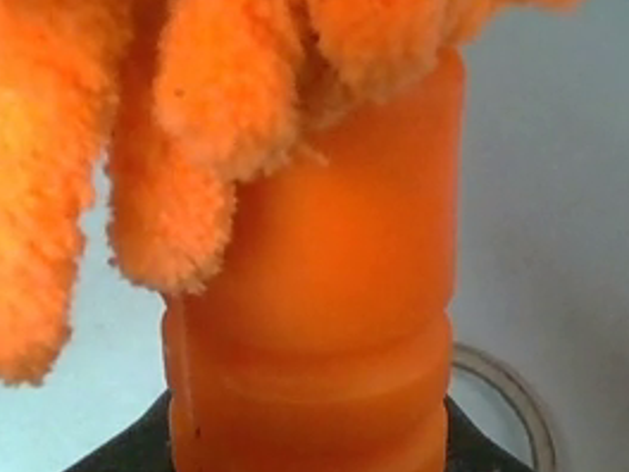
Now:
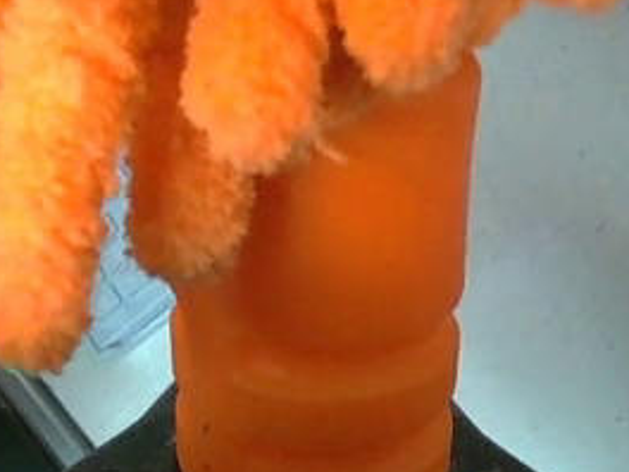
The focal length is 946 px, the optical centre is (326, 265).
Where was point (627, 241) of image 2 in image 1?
hidden
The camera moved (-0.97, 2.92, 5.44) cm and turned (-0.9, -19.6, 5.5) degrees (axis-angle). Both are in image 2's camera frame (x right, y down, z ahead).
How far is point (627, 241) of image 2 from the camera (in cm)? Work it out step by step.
In image 1: hidden, so can't triangulate
Depth ~ 29.3 cm
